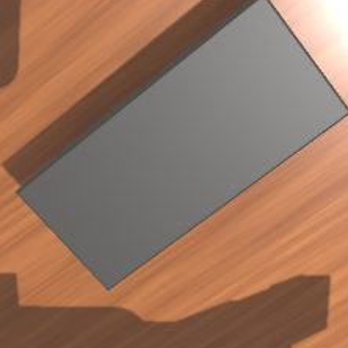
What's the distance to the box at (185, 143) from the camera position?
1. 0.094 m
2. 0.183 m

2. 0.183 m

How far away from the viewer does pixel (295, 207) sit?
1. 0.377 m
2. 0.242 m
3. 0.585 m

2. 0.242 m

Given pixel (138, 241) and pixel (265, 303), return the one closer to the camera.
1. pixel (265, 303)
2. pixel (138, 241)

2. pixel (138, 241)

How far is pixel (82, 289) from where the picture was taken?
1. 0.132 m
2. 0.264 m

2. 0.264 m

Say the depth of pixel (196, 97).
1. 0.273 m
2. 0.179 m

2. 0.179 m

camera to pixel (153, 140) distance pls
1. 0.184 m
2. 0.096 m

1. 0.184 m

